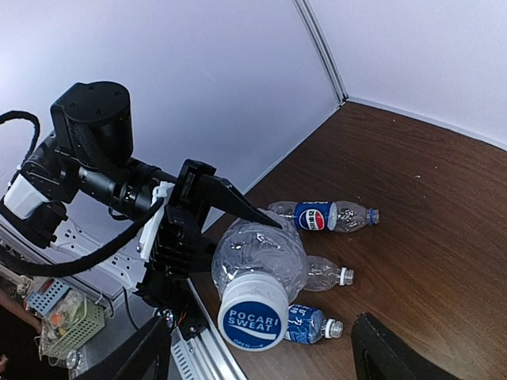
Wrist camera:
Prompt: Suppose the Pepsi bottle near (342, 215) gets nudged to the right in the picture; would it end up more centred?
Response: no

Prompt: Slicing the image top to bottom at a point between the Pepsi bottle near (342, 215) and the cap near (254, 308), would the Pepsi bottle near (342, 215) be in the right or left half?
Response: right

Prompt: If the rule is 'grab the Pepsi bottle near (342, 215) unless it is farther from the camera than the cap near (254, 308)', should the Pepsi bottle near (342, 215) be grabbed?
Response: no

